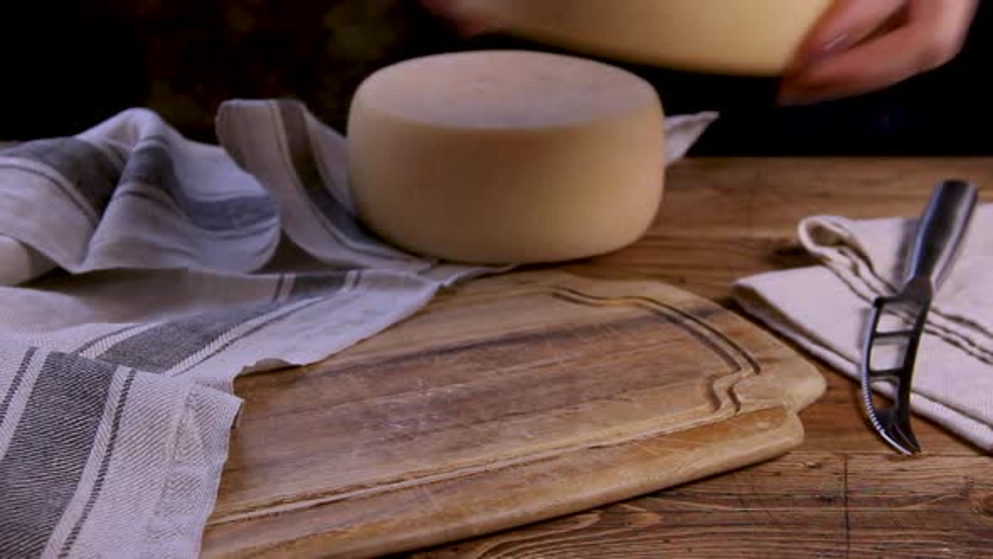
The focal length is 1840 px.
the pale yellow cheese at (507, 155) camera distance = 85 cm
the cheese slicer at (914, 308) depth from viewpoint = 81 cm
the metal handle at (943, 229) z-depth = 85 cm
